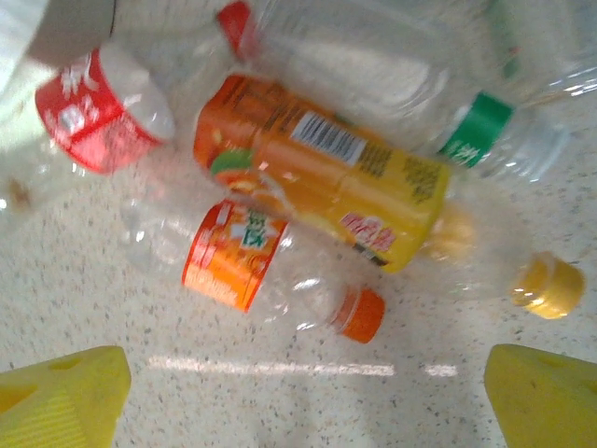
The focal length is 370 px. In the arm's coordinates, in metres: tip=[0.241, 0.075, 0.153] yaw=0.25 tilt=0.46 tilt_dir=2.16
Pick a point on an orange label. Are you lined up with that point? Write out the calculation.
Orange label: at (237, 238)
Where the gripper would land: (340, 275)
Offset right in the image ≈ -0.050 m
Offset up in the image ≈ 0.027 m
Image right, in the arm's axes = (cos(yaw), sin(yaw)) = (cos(0.25), sin(0.25)) = (0.969, 0.247)
Image up, in the arm's axes = (-sin(yaw), cos(yaw)) = (-0.247, 0.969)
Move = offset right · image right + offset up · image up = -0.050 · (0.969, 0.247) + 0.027 · (-0.247, 0.969) = (-0.055, 0.014) m
New position = tip + move = (0.241, 0.075) + (-0.055, 0.014) = (0.186, 0.089) m
Distance to move = √((-0.055)² + 0.014²) = 0.057 m
Lined up (within 0.02 m)? 0.057 ≥ 0.02, so no
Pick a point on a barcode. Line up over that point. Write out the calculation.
Barcode: at (313, 131)
Where the gripper would land: (340, 275)
Offset right in the image ≈ -0.009 m
Offset up in the image ≈ 0.079 m
Image right, in the arm's axes = (cos(yaw), sin(yaw)) = (cos(0.25), sin(0.25)) = (0.969, 0.247)
Image up, in the arm's axes = (-sin(yaw), cos(yaw)) = (-0.247, 0.969)
Move = offset right · image right + offset up · image up = -0.009 · (0.969, 0.247) + 0.079 · (-0.247, 0.969) = (-0.028, 0.074) m
New position = tip + move = (0.241, 0.075) + (-0.028, 0.074) = (0.213, 0.149) m
Distance to move = √((-0.028)² + 0.074²) = 0.079 m
Lined up before the move (within 0.02 m)? 0.079 ≥ 0.02, so no
